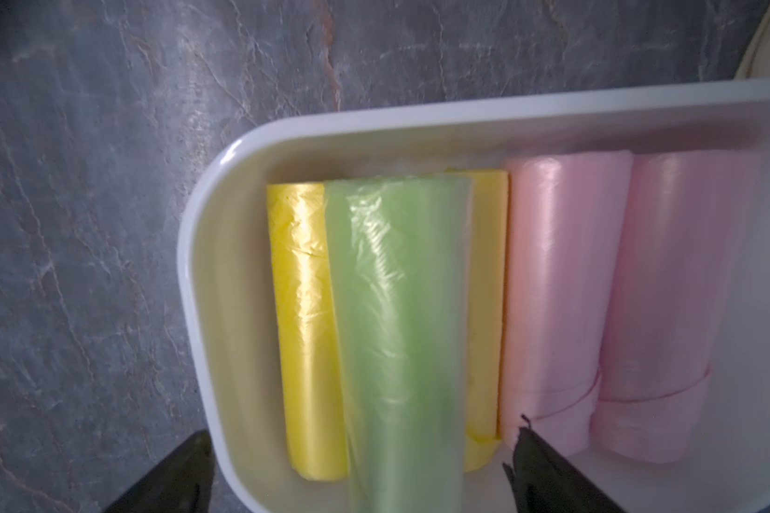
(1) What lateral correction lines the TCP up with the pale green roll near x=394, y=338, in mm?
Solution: 10 mm right or so.
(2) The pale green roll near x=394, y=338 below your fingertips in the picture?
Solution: No.
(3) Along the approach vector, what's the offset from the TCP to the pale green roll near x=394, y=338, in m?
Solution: About 0.014 m.
